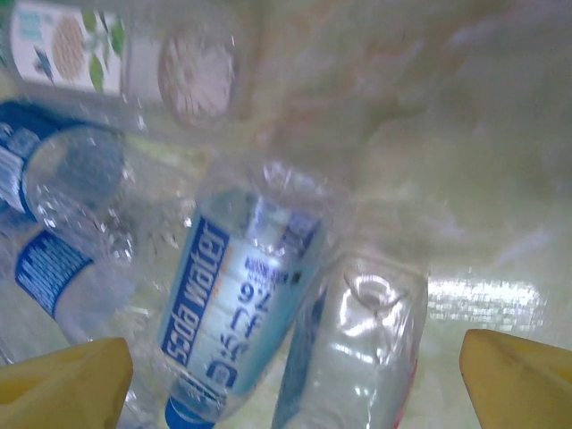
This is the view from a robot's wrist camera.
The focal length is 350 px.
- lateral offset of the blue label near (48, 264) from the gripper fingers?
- 136 mm to the left.
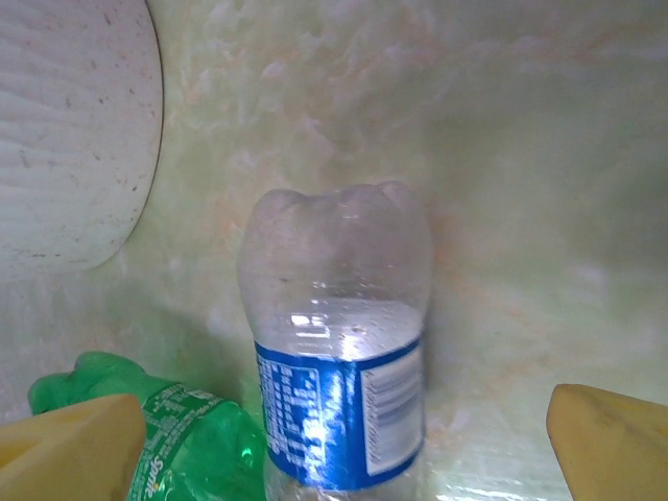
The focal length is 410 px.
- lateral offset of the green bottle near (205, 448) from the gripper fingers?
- 59 mm to the left.
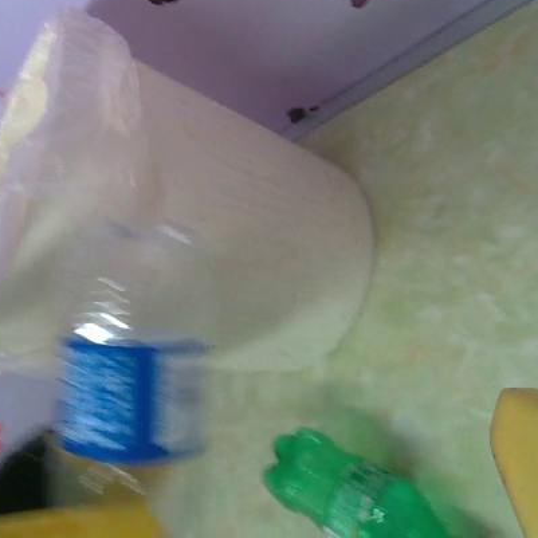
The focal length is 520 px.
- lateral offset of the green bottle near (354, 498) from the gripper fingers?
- 89 mm to the right.
